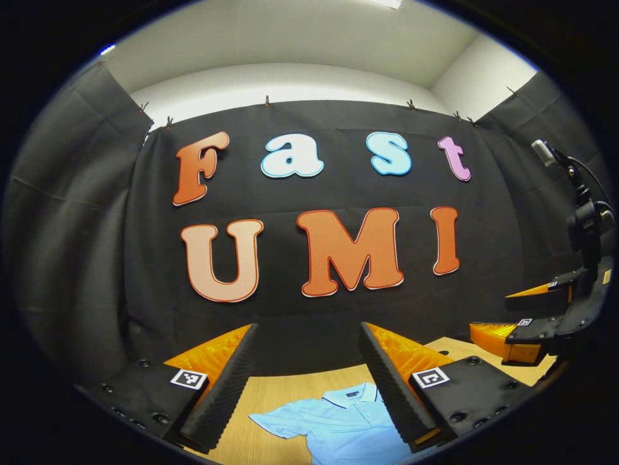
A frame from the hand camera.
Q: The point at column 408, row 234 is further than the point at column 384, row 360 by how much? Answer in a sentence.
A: Seen from the camera, the point at column 408, row 234 lies further off than the point at column 384, row 360 by about 58.0 cm.
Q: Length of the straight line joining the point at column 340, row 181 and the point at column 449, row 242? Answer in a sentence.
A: The point at column 340, row 181 and the point at column 449, row 242 sit about 51.0 cm from each other.
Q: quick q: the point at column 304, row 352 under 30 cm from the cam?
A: no
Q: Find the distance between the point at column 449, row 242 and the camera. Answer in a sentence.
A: The camera sees the point at column 449, row 242 at a depth of 68.1 cm.
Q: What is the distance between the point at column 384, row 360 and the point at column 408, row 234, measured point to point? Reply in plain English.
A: Straight-line distance, the point at column 384, row 360 to the point at column 408, row 234: 66.0 cm.
